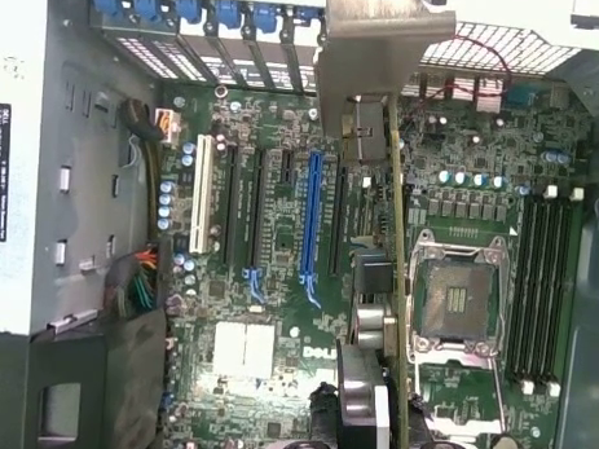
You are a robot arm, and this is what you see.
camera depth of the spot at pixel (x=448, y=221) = 37.9 cm
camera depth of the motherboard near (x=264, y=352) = 38.3 cm
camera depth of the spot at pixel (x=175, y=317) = 39.2 cm
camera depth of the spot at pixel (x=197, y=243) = 37.8 cm
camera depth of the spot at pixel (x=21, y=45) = 24.9 cm
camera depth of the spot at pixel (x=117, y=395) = 29.6 cm
